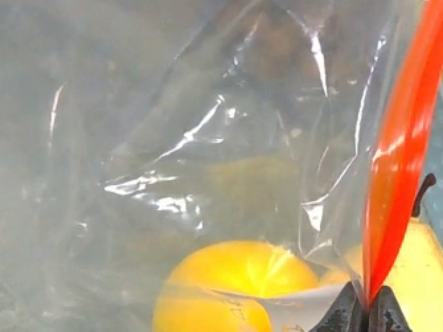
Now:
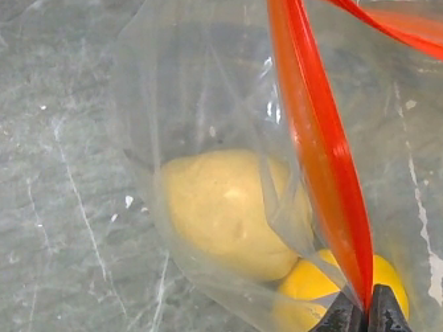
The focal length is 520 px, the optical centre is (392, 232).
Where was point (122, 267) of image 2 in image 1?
out of view
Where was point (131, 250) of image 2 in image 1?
[8, 320]
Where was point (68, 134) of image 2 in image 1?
out of view
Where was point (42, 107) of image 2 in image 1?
out of view
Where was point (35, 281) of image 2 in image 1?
out of view
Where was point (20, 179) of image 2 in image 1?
out of view
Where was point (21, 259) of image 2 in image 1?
out of view
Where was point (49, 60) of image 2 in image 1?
out of view
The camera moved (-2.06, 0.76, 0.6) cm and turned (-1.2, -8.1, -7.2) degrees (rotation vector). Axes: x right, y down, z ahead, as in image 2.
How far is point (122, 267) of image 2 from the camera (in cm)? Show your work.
Same point in image 1: out of view, so can't triangulate
Depth ≈ 30.9 cm
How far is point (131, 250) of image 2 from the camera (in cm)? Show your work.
Same point in image 1: (8, 320)
Lens distortion: too large to triangulate
Depth ≈ 31.2 cm
